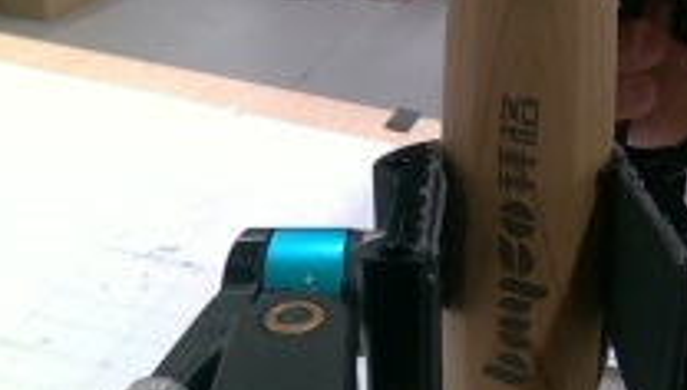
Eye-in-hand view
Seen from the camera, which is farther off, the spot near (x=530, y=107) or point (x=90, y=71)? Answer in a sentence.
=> As for the spot near (x=530, y=107) and point (x=90, y=71), the farther away is point (x=90, y=71).
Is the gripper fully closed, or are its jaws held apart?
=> Held apart, around an object.
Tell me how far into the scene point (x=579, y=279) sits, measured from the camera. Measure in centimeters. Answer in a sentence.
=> Point (x=579, y=279) appears at a camera distance of 8.8 cm.
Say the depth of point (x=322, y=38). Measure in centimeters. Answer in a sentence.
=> Point (x=322, y=38) lies at roughly 266.2 cm from the camera.
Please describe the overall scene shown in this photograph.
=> A black gripper with a bright turquoise cylindrical part holds a pale wooden object printed with dark lettering between its jaws. Behind it lies a white surface with faint marks and a light brown border, with a grey area beyond. Part of a person's hand is visible at the right edge.
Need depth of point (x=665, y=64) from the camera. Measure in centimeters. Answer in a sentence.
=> Point (x=665, y=64) is at a depth of 25.3 cm.
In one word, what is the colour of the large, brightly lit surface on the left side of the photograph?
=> White
